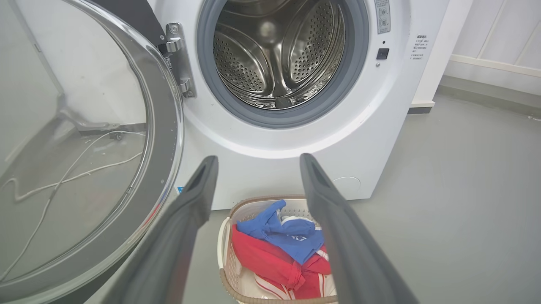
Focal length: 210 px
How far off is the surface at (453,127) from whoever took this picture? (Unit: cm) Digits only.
106
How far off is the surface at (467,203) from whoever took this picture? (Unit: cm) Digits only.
68
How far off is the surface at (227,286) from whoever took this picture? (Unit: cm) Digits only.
37
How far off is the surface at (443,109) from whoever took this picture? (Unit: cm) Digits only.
122
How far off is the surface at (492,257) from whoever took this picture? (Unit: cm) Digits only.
53
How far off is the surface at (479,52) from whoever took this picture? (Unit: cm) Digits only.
133
